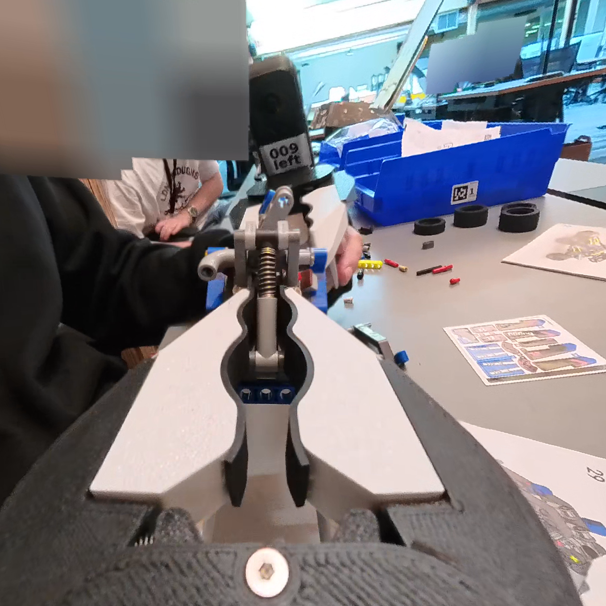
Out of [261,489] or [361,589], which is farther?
[261,489]

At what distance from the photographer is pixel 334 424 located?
7.6 cm

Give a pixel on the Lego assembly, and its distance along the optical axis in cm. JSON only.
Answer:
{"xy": [267, 255], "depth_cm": 13.1}

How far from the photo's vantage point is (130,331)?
41.6cm

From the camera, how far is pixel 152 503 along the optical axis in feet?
0.191

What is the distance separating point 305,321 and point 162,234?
1.081 meters

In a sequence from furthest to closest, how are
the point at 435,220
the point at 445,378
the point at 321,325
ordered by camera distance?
the point at 435,220, the point at 445,378, the point at 321,325

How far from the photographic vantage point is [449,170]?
58.4 centimetres

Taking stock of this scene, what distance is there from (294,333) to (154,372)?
4.0 centimetres

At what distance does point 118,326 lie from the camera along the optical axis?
0.412 meters

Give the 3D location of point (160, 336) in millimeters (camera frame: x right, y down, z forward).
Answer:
(-174, 41, 420)

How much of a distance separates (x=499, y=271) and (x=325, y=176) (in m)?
0.248

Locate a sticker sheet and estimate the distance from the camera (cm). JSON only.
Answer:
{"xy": [529, 350], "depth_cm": 29.2}

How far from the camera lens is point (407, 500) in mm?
64

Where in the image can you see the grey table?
(441, 394)

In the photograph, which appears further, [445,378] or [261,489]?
[445,378]

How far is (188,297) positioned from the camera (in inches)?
15.99

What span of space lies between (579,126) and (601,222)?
19.803ft

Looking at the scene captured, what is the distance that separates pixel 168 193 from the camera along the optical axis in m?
1.177

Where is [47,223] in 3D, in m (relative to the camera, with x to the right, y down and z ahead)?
(-0.271, -0.084, 0.359)
